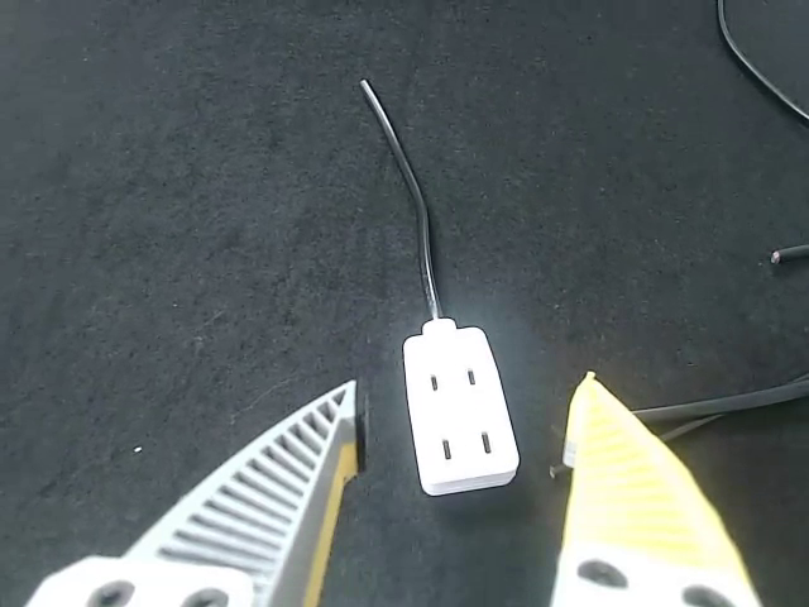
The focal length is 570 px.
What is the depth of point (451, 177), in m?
0.236
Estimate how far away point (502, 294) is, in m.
0.211
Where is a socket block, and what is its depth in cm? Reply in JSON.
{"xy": [460, 415], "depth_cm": 17.1}
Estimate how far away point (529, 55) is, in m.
0.268
